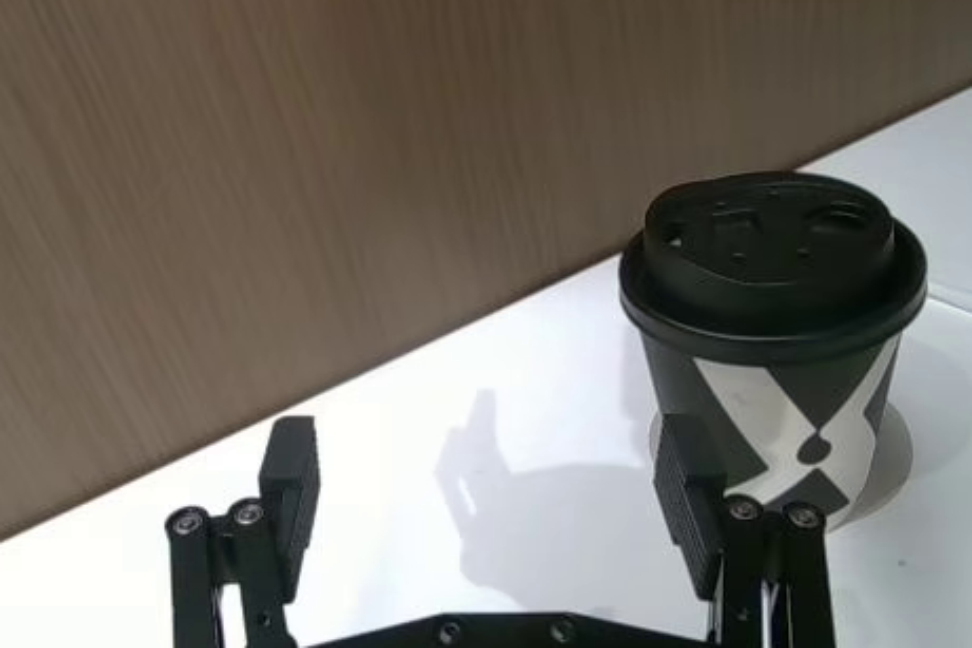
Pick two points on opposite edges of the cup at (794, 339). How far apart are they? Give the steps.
True size ~ 8.4 cm
Opposite edges: (619, 284), (893, 371)
Size in pixels = sqrt((893 - 619)**2 + (371 - 284)**2) = 287 px
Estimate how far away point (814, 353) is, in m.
0.219
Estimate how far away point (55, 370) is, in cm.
34.8
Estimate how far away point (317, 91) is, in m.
0.353
